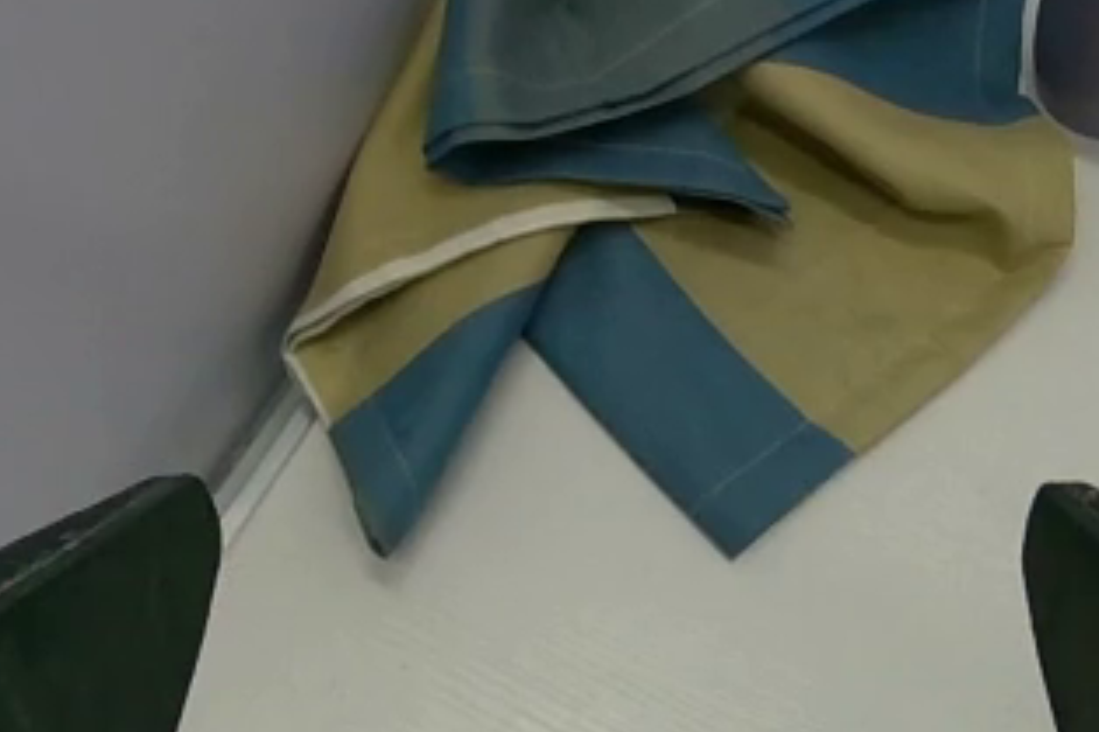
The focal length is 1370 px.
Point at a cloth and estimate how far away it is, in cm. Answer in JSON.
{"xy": [743, 176], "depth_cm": 53.0}
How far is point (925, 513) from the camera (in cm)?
49.7
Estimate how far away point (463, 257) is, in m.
0.51
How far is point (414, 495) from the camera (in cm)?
46.9
